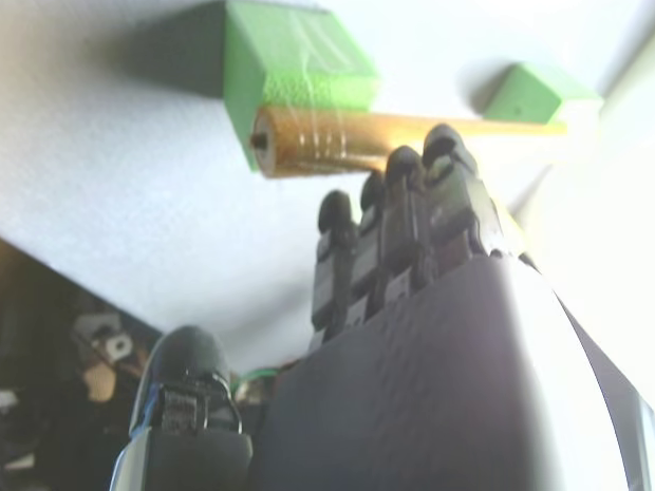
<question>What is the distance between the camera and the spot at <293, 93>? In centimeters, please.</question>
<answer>15.7 cm.</answer>
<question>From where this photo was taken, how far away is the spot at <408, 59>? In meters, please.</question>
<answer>0.246 m.</answer>
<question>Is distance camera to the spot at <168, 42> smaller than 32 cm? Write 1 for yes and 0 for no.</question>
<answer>1</answer>
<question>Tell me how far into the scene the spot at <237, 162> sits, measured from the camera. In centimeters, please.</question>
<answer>25.5 cm.</answer>
